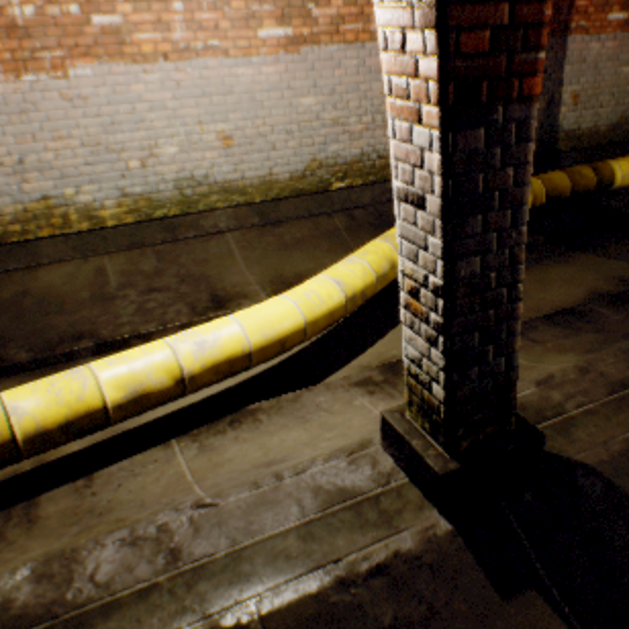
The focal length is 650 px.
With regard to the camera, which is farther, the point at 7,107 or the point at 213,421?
the point at 7,107

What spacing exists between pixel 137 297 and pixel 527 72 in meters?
4.97

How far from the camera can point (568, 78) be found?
854cm

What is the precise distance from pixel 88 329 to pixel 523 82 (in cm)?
479

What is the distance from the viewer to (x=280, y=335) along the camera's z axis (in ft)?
15.9

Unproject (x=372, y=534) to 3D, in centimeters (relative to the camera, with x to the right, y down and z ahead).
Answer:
(29, 101, 308)

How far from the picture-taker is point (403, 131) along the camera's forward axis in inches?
108

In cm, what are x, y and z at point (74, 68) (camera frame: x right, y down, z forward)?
(-220, -234, 644)

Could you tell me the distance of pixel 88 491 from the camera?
4.14 m

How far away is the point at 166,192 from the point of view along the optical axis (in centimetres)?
721

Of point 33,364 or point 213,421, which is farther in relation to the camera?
point 33,364

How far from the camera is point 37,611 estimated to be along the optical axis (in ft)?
9.70

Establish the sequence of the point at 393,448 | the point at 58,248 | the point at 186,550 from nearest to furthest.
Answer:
the point at 186,550 → the point at 393,448 → the point at 58,248

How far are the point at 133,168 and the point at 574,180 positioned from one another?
5185mm

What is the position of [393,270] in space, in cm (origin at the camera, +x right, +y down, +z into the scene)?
(74, -41, 588)

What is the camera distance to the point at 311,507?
130 inches

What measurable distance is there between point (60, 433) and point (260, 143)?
424 centimetres

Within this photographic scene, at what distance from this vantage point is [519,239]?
2.82m

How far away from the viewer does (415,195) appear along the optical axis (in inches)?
110

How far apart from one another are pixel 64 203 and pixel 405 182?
4.97m

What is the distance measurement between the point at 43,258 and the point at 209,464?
3.71 meters

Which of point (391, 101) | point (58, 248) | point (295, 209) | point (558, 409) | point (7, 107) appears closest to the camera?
point (391, 101)

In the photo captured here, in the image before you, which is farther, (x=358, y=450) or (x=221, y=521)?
(x=358, y=450)
